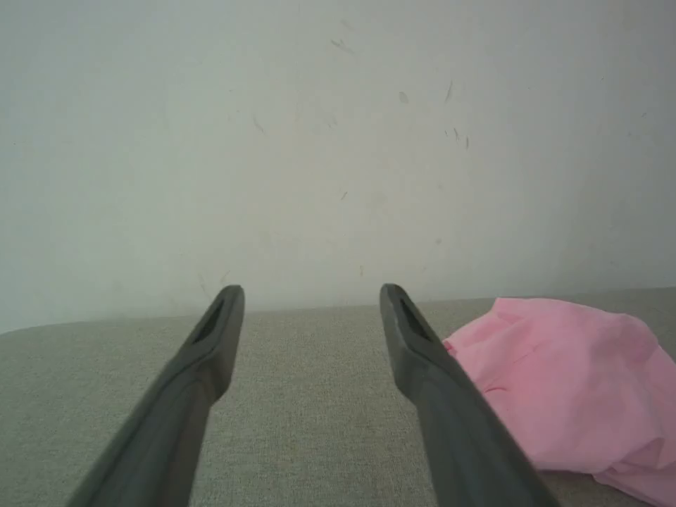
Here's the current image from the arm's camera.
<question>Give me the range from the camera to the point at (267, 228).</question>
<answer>~52.6cm</answer>
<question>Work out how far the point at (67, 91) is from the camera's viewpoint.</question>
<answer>~41.2cm</answer>
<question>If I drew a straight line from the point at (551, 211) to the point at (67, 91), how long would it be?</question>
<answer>~72.4cm</answer>
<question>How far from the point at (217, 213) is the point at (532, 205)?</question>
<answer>~49.4cm</answer>
